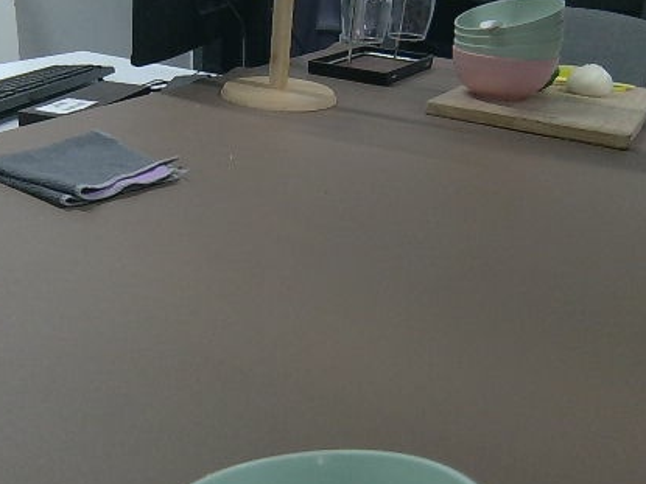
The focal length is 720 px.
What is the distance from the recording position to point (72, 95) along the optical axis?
1.015 metres

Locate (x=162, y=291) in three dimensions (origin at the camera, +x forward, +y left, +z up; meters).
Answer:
(0.431, 0.097, -0.030)

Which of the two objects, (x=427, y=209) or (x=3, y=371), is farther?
(x=427, y=209)

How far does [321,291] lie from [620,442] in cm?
18.6

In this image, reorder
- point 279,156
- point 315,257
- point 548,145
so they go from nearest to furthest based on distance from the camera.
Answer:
point 315,257, point 279,156, point 548,145

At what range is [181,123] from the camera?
78.2 cm

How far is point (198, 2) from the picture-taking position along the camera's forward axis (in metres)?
0.997

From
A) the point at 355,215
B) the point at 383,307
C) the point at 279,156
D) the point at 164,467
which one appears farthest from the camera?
the point at 279,156

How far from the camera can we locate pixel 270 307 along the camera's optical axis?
1.398ft

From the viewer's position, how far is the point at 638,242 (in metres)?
0.568

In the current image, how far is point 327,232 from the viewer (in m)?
0.536

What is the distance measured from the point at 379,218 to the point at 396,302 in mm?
138

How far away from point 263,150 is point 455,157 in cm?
19.3

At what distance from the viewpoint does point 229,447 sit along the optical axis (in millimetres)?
308

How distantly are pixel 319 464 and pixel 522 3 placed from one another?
0.940 metres

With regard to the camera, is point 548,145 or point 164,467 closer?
point 164,467

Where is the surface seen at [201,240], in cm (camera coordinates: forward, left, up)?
(50.5, 8.5, 0.1)

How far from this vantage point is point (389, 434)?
32.6cm

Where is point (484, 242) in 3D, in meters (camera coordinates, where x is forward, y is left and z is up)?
(0.544, -0.119, 0.000)

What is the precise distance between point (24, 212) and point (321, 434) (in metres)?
0.321

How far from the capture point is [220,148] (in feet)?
2.341

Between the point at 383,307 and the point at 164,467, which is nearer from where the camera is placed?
the point at 164,467

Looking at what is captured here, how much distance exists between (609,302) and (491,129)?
0.426 metres
